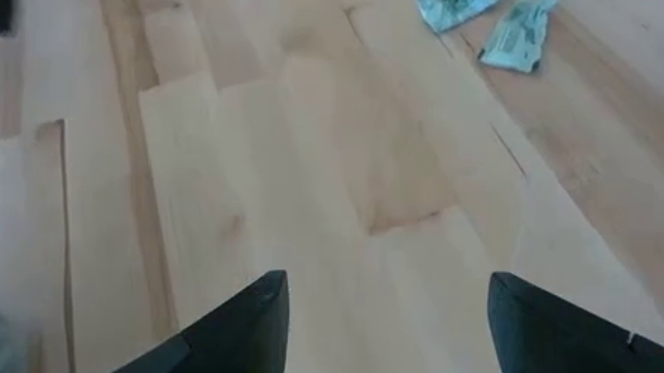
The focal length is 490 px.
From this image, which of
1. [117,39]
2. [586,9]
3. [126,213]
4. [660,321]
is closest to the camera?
[660,321]

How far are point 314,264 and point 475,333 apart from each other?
71 mm

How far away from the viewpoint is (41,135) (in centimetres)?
27.6

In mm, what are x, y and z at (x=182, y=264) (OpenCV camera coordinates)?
(-66, 35, 216)

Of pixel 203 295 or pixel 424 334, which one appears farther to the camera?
pixel 203 295

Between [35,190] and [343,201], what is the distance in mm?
161

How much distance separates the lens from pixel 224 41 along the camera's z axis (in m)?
0.302

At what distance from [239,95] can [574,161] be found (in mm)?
176

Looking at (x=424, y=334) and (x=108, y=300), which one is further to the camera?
(x=108, y=300)

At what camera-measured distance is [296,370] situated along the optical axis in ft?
0.597

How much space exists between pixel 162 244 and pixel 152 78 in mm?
116

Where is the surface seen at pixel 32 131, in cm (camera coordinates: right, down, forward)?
(-16.9, -3.1, 27.8)

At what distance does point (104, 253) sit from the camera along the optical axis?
224 mm

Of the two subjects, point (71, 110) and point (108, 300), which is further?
point (71, 110)

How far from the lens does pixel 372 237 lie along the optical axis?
21.1cm

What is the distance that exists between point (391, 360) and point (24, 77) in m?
0.283

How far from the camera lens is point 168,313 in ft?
0.665

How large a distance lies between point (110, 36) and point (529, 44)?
25.7cm

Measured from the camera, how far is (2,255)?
0.760 ft

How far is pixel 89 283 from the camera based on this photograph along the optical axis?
0.710 ft

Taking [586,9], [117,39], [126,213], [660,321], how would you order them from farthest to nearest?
[117,39]
[586,9]
[126,213]
[660,321]

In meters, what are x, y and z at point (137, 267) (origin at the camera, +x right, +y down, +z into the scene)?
(-0.087, 0.036, 0.218)

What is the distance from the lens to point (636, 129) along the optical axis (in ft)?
0.736
